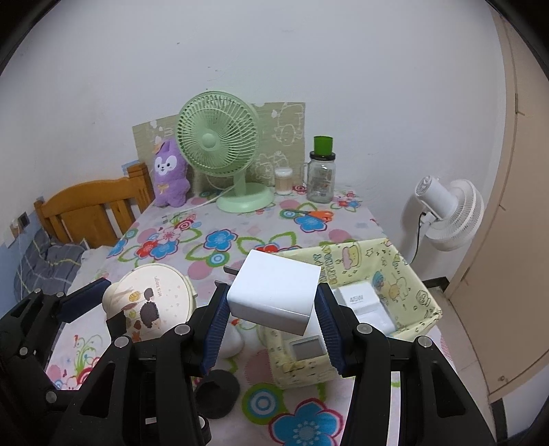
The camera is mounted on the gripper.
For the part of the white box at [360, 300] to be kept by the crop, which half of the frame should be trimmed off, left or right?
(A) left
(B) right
A

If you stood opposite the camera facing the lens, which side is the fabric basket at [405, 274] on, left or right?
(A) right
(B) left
B

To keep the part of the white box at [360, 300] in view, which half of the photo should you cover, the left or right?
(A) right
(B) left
B

